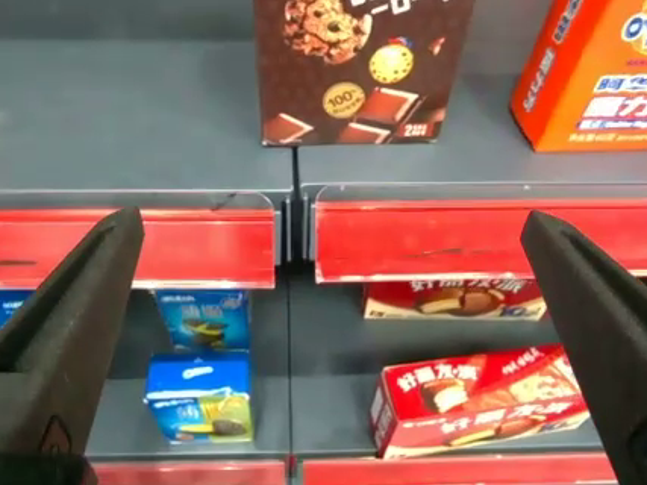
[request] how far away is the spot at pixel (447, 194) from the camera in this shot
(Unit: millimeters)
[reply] 241 millimeters
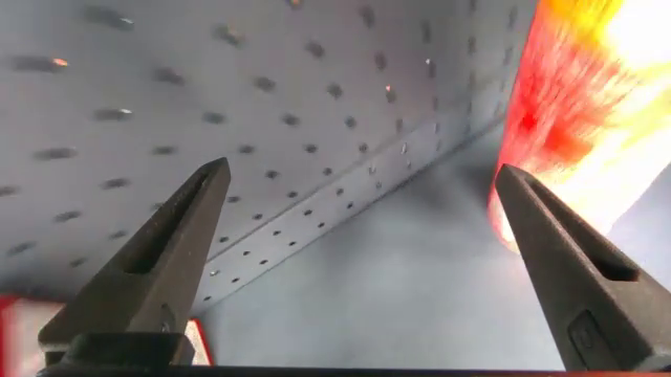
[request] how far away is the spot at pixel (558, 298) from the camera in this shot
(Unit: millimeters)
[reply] 92 millimeters
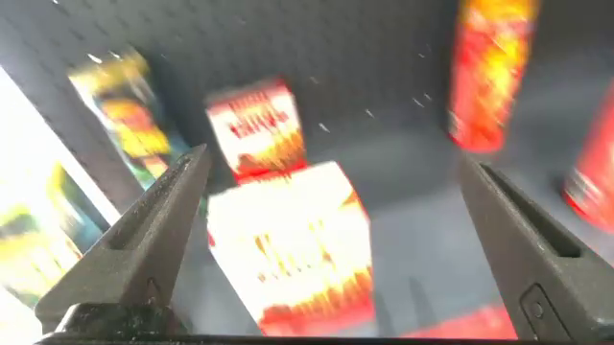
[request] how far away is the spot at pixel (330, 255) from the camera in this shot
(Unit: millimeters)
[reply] 211 millimeters
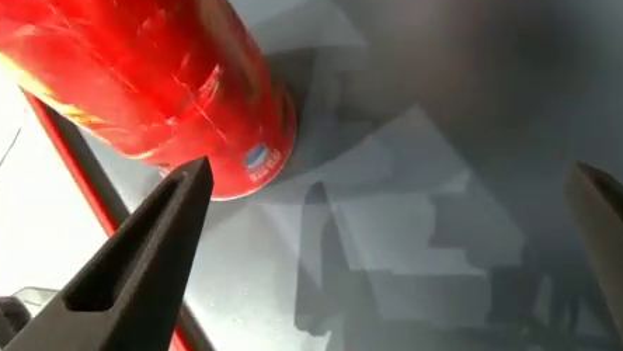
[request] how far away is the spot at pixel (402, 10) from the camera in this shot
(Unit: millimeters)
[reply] 253 millimeters
